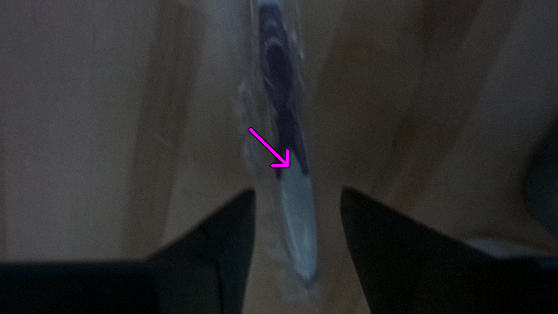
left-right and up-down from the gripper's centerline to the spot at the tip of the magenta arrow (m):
left: 0.006, up: 0.014
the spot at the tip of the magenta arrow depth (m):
0.106
